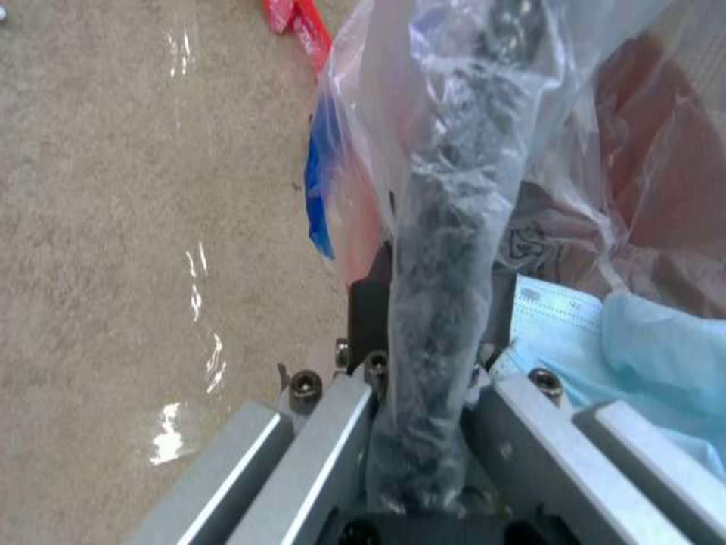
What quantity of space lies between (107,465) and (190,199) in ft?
0.76

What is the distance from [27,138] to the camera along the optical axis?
0.41 meters

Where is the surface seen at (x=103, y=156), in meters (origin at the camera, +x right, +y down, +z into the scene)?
(-0.301, -0.099, 0.428)

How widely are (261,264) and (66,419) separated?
22.8 centimetres

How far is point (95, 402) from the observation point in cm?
38.0

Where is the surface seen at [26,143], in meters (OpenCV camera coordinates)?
(-0.374, -0.105, 0.409)

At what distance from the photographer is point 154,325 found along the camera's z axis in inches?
16.07

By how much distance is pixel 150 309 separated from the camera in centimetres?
41.0

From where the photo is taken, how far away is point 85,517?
359 mm

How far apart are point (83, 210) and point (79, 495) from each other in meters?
0.23

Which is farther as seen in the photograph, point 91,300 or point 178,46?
point 178,46

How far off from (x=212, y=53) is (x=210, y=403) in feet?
1.10

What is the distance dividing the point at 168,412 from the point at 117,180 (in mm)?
209

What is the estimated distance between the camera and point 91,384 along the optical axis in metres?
0.38

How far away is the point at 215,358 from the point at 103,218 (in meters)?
0.17

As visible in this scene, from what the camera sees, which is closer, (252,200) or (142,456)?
(142,456)

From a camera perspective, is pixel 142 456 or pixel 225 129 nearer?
pixel 142 456

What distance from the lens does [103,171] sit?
0.42 m

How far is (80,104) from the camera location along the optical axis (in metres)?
0.43

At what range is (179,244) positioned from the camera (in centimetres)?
43.1

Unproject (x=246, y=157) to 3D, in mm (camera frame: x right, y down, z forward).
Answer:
(-147, -107, 471)
